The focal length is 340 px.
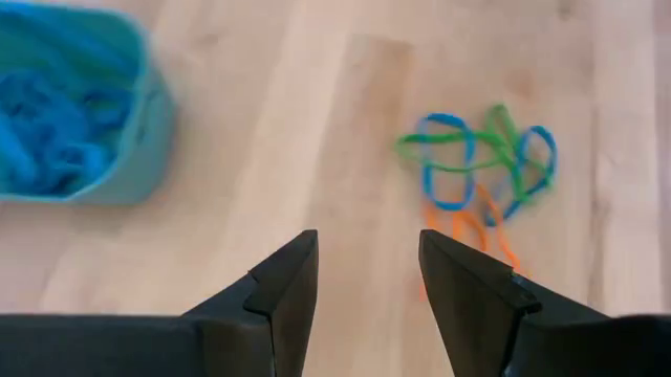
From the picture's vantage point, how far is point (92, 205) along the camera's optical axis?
0.213 meters

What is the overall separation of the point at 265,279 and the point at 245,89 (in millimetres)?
197

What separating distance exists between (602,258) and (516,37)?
0.566 ft

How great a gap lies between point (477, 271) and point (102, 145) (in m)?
0.231

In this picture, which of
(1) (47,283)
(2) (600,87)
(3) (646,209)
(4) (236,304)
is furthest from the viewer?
(2) (600,87)

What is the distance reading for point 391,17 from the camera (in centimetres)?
26.1

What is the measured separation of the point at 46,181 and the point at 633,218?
0.377 metres

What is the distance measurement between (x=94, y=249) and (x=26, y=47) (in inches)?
5.08

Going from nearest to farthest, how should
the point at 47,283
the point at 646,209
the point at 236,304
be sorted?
the point at 236,304, the point at 47,283, the point at 646,209

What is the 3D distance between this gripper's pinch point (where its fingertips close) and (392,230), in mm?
112

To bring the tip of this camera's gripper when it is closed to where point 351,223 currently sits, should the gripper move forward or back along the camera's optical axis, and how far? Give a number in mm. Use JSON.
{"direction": "forward", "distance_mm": 109}

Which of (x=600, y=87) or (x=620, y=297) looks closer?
(x=620, y=297)

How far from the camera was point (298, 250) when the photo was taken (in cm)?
8.8

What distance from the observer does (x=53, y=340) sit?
3.5cm

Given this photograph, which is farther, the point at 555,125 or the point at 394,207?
the point at 555,125

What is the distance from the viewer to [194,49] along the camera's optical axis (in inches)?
9.68

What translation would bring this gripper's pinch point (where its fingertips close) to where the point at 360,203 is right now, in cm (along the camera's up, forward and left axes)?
(1.1, 11.2, -0.4)

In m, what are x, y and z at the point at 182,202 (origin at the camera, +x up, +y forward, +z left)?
(-0.007, 0.216, 0.099)

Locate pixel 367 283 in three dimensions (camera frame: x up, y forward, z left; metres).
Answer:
(-0.056, 0.209, -0.018)

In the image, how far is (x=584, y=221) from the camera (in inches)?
8.88

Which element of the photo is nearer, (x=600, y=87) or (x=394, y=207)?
(x=394, y=207)

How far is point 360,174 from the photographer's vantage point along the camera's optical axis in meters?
0.227

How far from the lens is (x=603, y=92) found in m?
0.252

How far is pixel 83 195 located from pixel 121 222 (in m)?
0.054

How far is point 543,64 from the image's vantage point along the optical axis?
0.256 metres

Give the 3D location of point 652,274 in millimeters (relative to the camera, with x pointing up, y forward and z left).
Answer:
(-54, 218, -204)

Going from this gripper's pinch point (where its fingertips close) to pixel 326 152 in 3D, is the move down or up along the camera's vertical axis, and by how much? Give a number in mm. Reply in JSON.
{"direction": "up", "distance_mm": 46}
